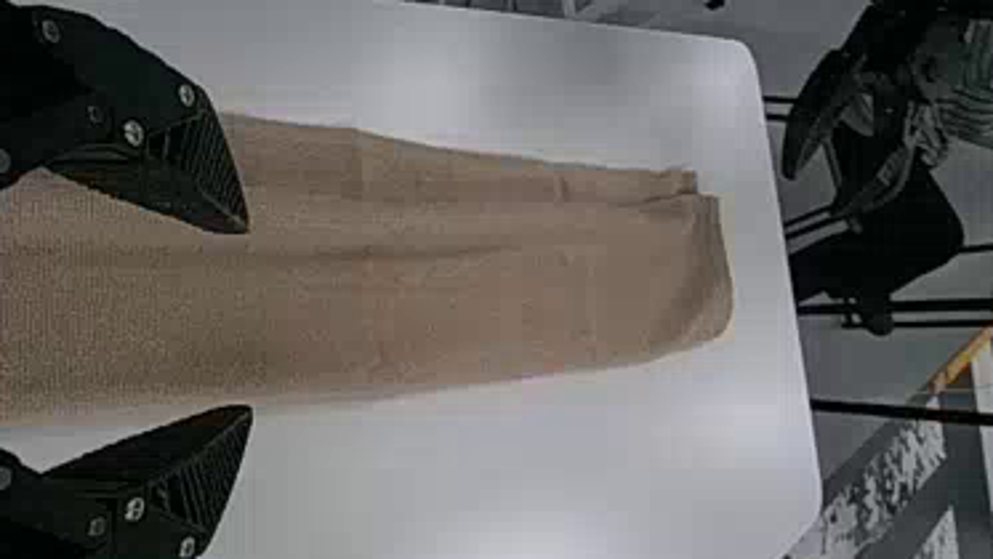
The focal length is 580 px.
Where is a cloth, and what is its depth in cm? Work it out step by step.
Pixel: (432, 270)
Endpoints: (339, 129), (357, 394)
Span in the image = sqrt((357 - 339)**2 + (394 - 129)**2) = 266 px
Real span ~ 16.7 cm
Depth = focal length * real span / span in the image = 580 * 16.7 / 266 = 36.4 cm
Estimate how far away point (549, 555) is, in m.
0.461
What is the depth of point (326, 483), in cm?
35.8
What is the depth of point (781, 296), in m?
0.711
